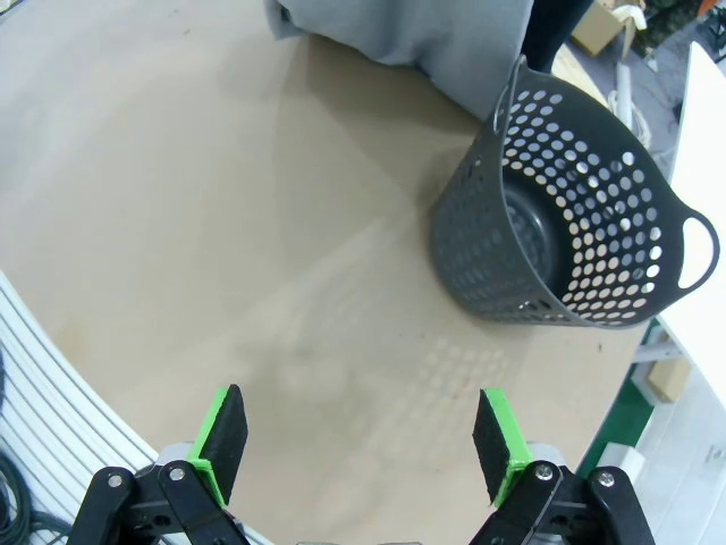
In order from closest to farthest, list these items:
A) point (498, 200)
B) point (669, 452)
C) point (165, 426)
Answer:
point (498, 200) < point (165, 426) < point (669, 452)

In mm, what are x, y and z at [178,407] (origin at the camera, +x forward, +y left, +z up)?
(387, 193, -128)

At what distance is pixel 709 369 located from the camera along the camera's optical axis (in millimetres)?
590

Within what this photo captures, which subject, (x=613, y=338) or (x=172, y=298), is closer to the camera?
(x=172, y=298)

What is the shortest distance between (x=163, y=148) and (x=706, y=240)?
99.2 cm

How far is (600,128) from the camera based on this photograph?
35.9 cm

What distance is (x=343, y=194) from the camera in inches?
18.60

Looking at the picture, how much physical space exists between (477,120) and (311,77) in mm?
239

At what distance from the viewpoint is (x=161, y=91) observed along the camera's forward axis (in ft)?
1.47

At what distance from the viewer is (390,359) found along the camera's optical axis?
0.45 meters

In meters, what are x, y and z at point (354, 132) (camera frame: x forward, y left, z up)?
(0.493, 0.011, 0.191)

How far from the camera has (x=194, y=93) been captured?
1.501 feet

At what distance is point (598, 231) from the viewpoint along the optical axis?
0.43 metres

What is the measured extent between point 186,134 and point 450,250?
0.34m

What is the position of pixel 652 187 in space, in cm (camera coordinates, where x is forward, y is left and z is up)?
(35.0, -30.6, 10.2)

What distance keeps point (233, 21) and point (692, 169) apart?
96.7 centimetres

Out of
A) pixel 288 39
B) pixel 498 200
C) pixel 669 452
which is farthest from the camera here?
pixel 669 452

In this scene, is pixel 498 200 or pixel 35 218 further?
pixel 35 218

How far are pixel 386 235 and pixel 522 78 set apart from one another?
0.23 metres

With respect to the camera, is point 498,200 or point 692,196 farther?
point 692,196

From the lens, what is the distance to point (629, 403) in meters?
1.38

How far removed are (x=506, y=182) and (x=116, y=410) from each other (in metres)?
0.54

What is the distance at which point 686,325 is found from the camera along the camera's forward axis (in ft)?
1.94
